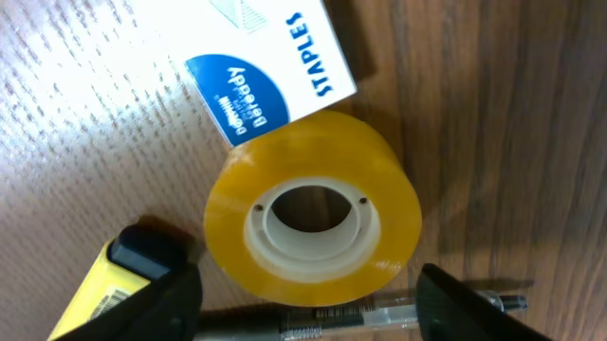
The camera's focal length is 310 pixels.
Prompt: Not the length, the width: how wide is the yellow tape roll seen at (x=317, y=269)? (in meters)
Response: About 0.054 m, judging by the image.

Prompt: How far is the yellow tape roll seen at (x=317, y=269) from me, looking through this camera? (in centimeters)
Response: Roughly 9.2 cm from the viewpoint.

